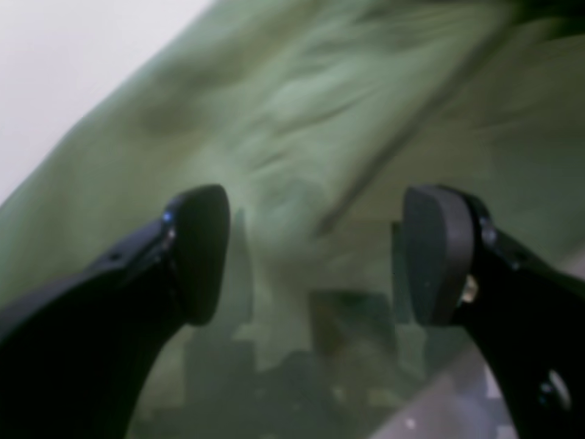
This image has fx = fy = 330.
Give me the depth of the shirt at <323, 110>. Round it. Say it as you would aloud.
six inches
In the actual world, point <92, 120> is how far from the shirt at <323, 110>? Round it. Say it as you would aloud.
four inches
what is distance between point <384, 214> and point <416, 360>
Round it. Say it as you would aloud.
three inches
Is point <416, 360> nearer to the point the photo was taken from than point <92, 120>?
yes
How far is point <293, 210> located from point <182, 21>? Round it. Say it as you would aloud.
four inches
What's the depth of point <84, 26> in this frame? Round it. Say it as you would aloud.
seven inches
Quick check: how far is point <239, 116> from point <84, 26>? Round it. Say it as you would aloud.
three inches
